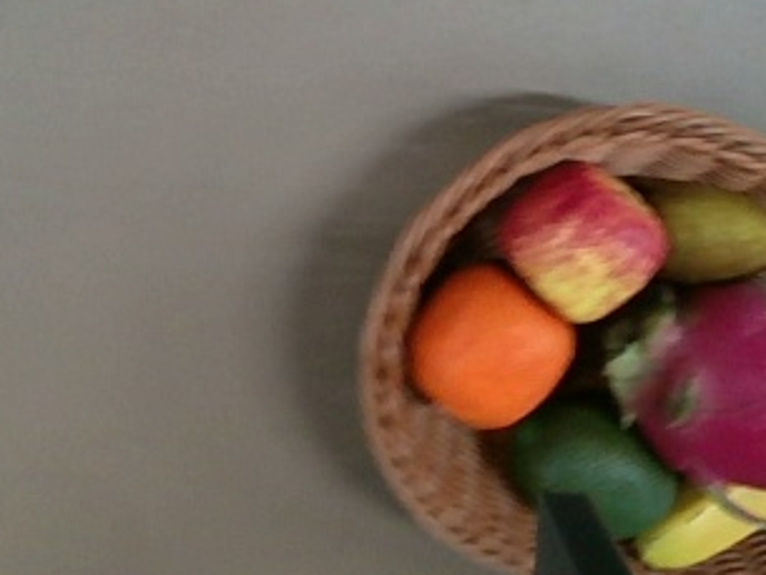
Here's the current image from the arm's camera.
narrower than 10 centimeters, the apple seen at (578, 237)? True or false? True.
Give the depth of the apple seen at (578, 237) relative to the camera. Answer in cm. Approximately 42.6 centimeters.
